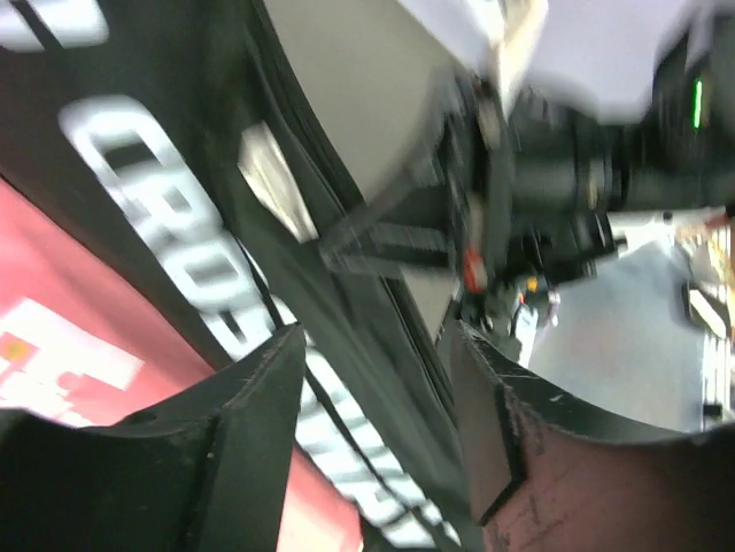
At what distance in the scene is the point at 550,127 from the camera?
215mm

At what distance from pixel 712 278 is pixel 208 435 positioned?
0.98m

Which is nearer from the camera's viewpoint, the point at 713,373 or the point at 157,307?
the point at 157,307

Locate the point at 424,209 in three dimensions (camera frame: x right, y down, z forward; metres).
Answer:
(0.027, -0.036, 0.239)

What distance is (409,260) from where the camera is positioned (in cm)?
26.0

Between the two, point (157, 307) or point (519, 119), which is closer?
point (519, 119)

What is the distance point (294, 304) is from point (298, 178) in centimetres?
8.4

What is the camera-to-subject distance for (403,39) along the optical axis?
0.56m

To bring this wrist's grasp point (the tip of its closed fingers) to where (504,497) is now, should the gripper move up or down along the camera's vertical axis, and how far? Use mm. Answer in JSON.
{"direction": "down", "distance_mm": 23}

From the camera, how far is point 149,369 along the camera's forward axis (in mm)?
308

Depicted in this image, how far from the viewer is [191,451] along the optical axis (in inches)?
2.43

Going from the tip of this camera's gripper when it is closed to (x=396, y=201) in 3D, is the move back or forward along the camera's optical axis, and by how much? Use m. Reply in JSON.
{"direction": "forward", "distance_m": 0.092}

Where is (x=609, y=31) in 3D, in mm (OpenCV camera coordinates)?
(308, -320, 580)

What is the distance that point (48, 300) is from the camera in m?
0.29

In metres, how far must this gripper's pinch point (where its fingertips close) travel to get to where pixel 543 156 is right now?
0.13

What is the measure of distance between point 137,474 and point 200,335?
11.53 inches

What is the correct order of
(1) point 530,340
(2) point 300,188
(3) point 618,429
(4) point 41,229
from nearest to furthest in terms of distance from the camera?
(3) point 618,429, (2) point 300,188, (4) point 41,229, (1) point 530,340

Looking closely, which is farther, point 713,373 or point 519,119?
point 713,373

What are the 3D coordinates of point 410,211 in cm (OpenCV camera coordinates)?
(2.0, -3.5, 24.2)

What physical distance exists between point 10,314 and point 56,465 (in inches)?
11.96

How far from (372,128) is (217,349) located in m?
0.30

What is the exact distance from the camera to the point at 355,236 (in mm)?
260

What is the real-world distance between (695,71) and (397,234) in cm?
14.7

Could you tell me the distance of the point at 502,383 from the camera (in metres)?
0.09

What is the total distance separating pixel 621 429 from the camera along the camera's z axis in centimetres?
6.6

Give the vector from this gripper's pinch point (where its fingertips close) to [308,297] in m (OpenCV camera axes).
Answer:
(-0.044, -0.006, 0.150)

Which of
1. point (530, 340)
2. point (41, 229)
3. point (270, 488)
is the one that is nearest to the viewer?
point (270, 488)
